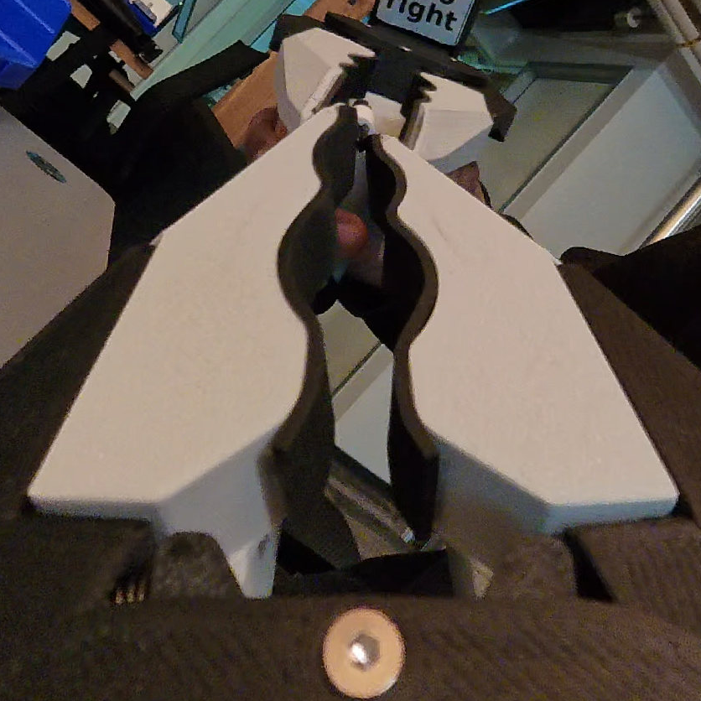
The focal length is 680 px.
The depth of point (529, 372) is 0.08 m.
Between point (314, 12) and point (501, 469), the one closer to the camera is point (501, 469).
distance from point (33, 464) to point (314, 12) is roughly 2.93 m
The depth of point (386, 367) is 3.33 m.
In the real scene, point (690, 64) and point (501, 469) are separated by 3.36 m, point to point.
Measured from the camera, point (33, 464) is 0.07 m away.
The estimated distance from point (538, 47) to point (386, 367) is 2.21 m.
